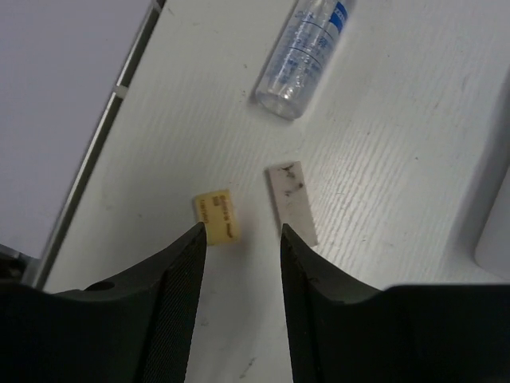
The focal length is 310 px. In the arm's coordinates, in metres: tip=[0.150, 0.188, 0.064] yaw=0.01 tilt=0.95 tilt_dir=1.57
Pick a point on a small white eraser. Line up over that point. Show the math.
Small white eraser: pixel (285, 177)
Going straight down, the gripper lands at: (244, 227)
Gap right in the image: about 0.025 m
Gap up in the image: about 0.031 m
Image right, in the arm's axes = (cos(yaw), sin(yaw)) = (cos(0.01), sin(0.01)) = (1.000, 0.010)
Image up, in the arm's axes = (-sin(yaw), cos(yaw)) = (-0.010, 1.000)
Move = gap right * image right + gap up * image up = 0.025 * (1.000, 0.010) + 0.031 * (-0.010, 1.000) = (0.025, 0.031) m
Target = tip + move = (0.150, 0.188) + (0.025, 0.031) = (0.175, 0.219) m
Distance to move = sqrt(0.025^2 + 0.031^2) = 0.040 m
Lined up to begin with (within 0.02 m)? 0.040 >= 0.02, so no
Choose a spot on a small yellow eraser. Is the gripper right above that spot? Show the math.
Small yellow eraser: pixel (215, 209)
Going straight down, the gripper lands at: (244, 227)
Gap right in the image: about -0.018 m
Gap up in the image: about 0.011 m
Image right, in the arm's axes = (cos(yaw), sin(yaw)) = (cos(0.01), sin(0.01)) = (1.000, 0.010)
Image up, in the arm's axes = (-sin(yaw), cos(yaw)) = (-0.010, 1.000)
Move = gap right * image right + gap up * image up = -0.018 * (1.000, 0.010) + 0.011 * (-0.010, 1.000) = (-0.018, 0.011) m
Target = tip + move = (0.150, 0.188) + (-0.018, 0.011) = (0.132, 0.199) m
Distance to move = sqrt((-0.018)^2 + 0.011^2) = 0.021 m
Lined up (within 0.02 m)? 0.021 >= 0.02, so no
